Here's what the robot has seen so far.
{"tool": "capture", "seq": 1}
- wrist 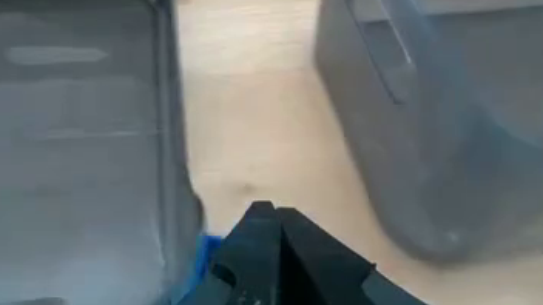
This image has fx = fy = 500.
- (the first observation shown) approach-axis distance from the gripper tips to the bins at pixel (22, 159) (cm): 9
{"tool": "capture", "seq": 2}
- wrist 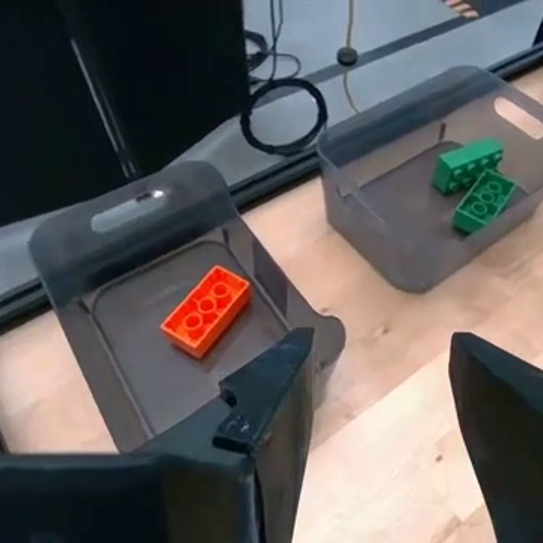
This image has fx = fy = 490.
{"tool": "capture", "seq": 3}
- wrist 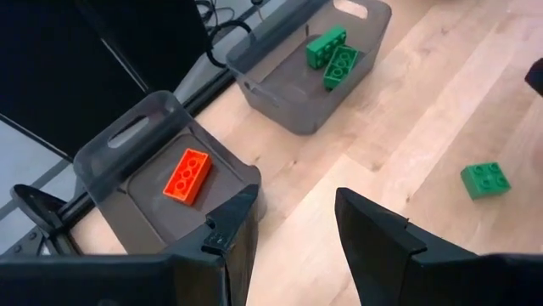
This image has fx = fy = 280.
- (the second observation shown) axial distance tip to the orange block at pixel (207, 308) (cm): 24
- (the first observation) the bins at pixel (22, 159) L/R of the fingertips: left
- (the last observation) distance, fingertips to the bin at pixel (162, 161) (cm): 32
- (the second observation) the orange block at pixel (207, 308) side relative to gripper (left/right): left
